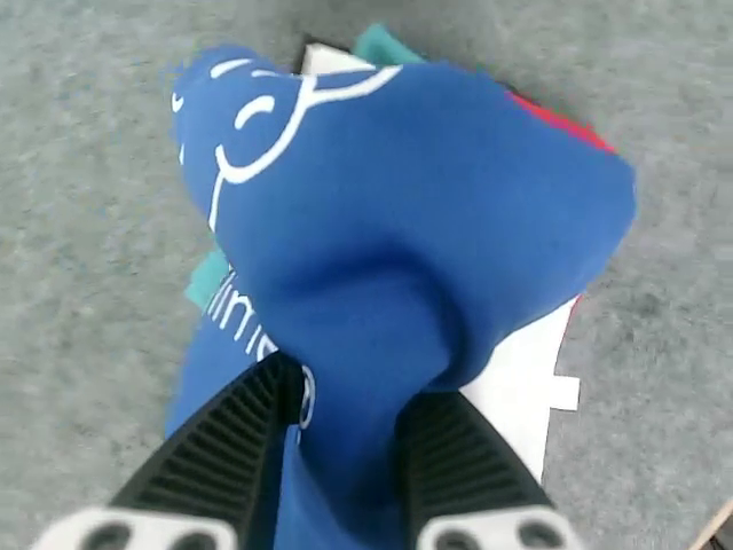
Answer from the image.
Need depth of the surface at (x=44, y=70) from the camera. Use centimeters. approximately 29.8 cm
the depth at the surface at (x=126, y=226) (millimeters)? approximately 293 mm
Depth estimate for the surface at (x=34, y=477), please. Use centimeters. approximately 29.7 cm
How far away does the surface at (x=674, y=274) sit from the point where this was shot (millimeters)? approximately 273 mm
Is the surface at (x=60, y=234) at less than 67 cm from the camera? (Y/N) Y
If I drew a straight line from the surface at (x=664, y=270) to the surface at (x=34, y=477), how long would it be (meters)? approximately 0.369 m
